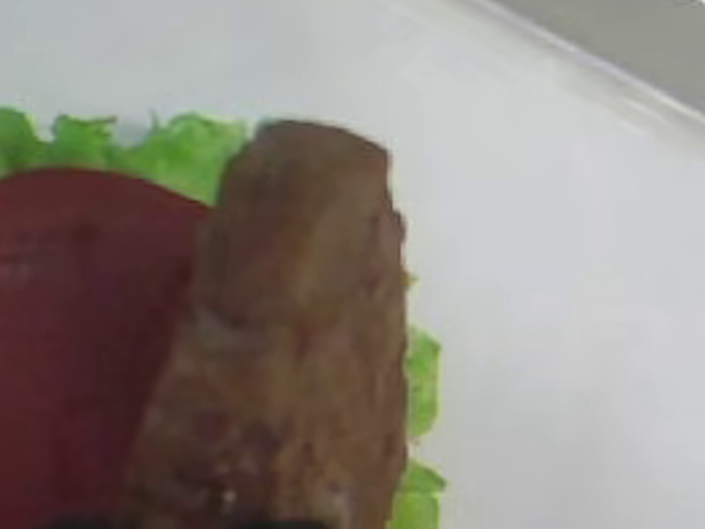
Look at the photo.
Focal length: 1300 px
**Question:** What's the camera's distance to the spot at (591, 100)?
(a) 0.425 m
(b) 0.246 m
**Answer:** b

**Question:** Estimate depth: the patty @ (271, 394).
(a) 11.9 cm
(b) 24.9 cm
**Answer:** a

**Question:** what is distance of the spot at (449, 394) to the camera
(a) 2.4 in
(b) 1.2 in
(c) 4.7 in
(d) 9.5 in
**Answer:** d

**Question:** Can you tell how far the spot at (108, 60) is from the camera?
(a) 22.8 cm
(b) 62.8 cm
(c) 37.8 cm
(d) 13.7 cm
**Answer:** a

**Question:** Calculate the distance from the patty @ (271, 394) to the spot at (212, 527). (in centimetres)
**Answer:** 1.3 cm

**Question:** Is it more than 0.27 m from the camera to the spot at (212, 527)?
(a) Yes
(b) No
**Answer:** b

